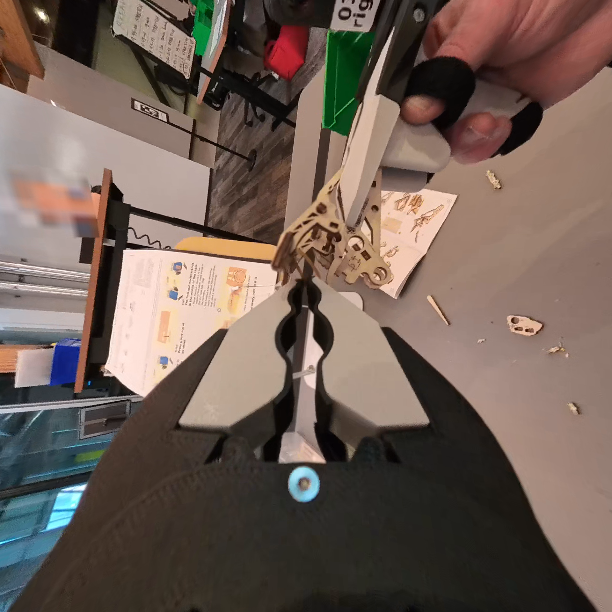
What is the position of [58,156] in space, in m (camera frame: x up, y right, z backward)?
(2.014, -3.350, -3.470)

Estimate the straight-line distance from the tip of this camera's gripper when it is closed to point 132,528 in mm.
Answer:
124

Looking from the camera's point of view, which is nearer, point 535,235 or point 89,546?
point 89,546

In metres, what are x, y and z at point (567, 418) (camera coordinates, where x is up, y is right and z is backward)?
(-0.114, 0.266, -0.261)

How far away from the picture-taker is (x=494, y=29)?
0.425ft

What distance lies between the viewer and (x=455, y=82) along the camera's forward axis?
13.4 cm

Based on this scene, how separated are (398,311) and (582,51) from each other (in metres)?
0.331

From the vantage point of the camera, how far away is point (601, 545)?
0.773 feet

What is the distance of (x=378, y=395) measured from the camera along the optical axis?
0.071m

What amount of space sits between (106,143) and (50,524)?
579.6cm

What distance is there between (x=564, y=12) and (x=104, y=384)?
3.890 metres

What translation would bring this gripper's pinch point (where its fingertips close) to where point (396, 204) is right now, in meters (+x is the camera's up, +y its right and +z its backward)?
(0.167, 0.162, -0.309)

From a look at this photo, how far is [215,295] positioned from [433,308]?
36.3 cm

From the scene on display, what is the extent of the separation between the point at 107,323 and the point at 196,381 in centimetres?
176.1

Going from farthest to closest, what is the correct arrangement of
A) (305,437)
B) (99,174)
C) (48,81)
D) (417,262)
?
(48,81) > (99,174) > (305,437) > (417,262)

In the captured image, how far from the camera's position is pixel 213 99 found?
2.756 meters

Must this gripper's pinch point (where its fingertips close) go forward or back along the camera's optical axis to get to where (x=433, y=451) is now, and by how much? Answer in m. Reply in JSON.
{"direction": "back", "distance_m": 0.094}

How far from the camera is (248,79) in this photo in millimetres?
2802

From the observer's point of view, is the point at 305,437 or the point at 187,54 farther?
the point at 187,54

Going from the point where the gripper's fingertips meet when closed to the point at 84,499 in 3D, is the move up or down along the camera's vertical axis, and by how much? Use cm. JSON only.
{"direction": "down", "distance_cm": 5.4}

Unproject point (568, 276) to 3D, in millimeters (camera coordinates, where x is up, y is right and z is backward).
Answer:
(31, 278, -271)

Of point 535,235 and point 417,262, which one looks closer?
point 535,235

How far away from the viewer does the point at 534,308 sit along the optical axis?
0.958ft

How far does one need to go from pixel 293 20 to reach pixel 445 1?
97 mm

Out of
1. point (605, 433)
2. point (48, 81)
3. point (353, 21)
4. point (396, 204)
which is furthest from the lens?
point (48, 81)

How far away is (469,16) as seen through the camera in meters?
0.131

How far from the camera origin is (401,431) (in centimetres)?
6.2
